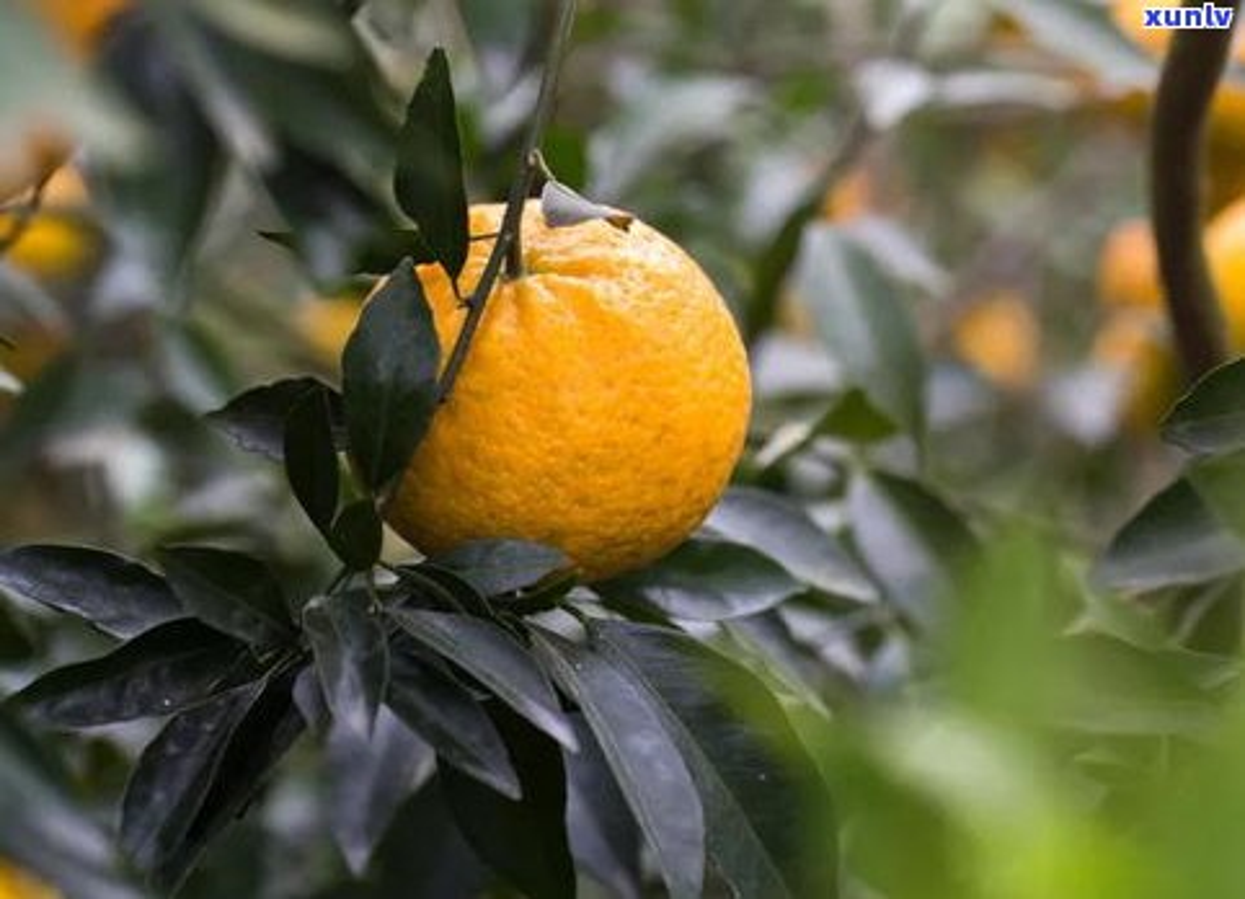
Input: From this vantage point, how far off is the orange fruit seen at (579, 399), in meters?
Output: 0.651 m, roughly.
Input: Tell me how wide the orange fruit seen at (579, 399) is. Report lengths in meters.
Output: I'd say 0.077 m.
